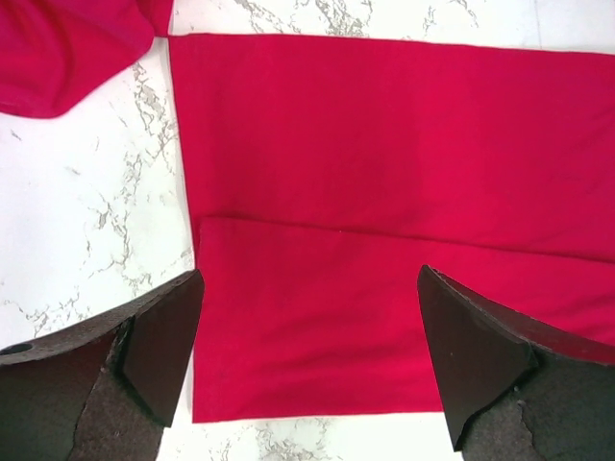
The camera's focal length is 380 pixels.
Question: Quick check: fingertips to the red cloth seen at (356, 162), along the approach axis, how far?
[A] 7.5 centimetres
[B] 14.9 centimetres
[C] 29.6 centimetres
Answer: B

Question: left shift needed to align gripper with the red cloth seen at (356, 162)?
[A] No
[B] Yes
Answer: A

